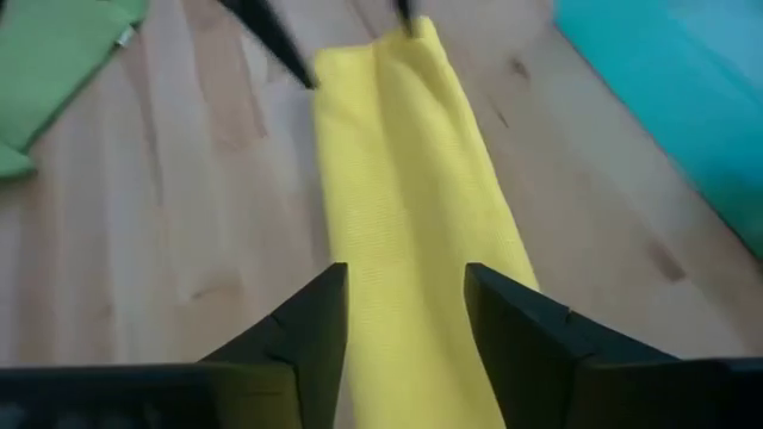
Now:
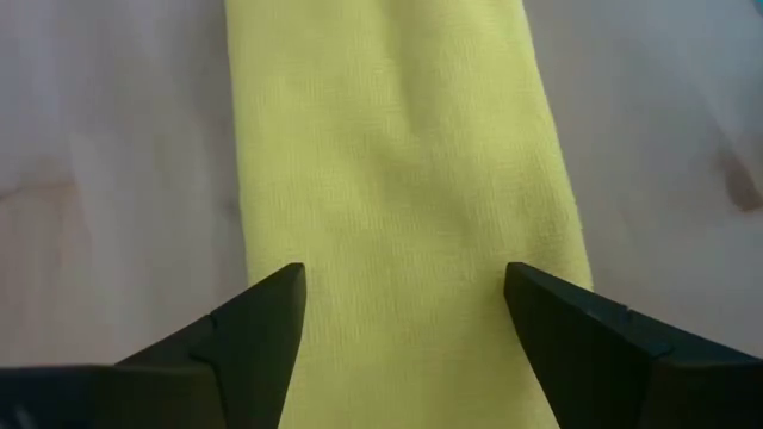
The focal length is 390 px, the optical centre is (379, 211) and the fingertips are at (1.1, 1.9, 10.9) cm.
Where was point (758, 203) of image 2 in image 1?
[682, 275]
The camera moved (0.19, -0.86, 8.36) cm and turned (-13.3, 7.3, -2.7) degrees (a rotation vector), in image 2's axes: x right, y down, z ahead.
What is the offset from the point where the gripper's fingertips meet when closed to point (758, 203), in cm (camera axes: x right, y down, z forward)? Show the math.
Match in image 1: (682, 275)
Lens distortion: small
With the camera's turn undone = (682, 275) rotated by (13.3, -7.3, 2.7) degrees = (605, 194)
Disparity in x = 605 − 758 = -153 px
Pixels from centre = 605 − 379 = 226 px
Depth = (focal length × move right − pixels from centre × move ahead) / disparity = (390 × 0.19 − 226 × 8.36) / (-153) = (74.1 − 1889.36) / (-153) = -1815.26 / (-153) = 11.9 cm
Right of the camera ≈ 11.8 cm
Down from the camera ≈ -0.2 cm
Offset = (right, down, depth) − fingertips = (11.8, -0.2, 11.9) − (1.1, 1.9, 10.9) = (10.7, -2.1, 1.0) cm
Between the fingers? no
